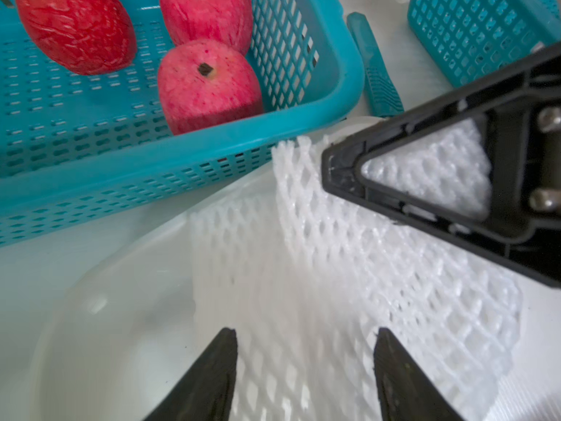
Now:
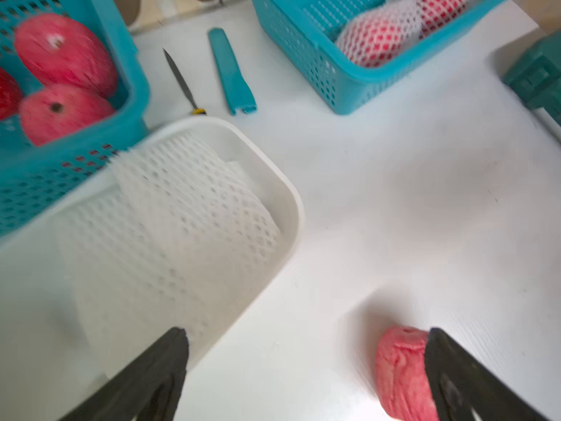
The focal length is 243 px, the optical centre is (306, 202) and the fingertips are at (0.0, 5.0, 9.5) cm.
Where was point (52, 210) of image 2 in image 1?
[193, 210]
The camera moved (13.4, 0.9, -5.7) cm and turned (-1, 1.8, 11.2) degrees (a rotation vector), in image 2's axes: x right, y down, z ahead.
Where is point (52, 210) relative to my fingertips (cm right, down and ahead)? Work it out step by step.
Same point in image 1: (193, 210)
Lens distortion: small
Without the rotation = (193, 210) rotated by (1, -1.8, -11.2) degrees = (187, 229)
Disparity in x = 187 − 52 = 135 px
Pixels from centre = 187 − 306 = -119 px
Depth = (focal length × move right − pixels from centre × move ahead) / disparity = (243 × 13.4 − (-119) × (-5.7)) / 135 = (3256.2 − 678.3) / 135 = 2577.9 / 135 = 19.1 cm
Right of the camera = (x − centre x) × depth / focal length = (52 − 306) × 19.1 / 243 = -20.0 cm
Down from the camera = (y − centre y) × depth / focal length = (210 − 202) × 19.1 / 243 = 0.6 cm
From the fingertips = (right, down, depth) − fingertips = (-20.0, 0.6, 19.1) − (0.0, 5.0, 9.5) = (-20.0, -4.4, 9.6) cm
Would closing now pinch that exact spot? no
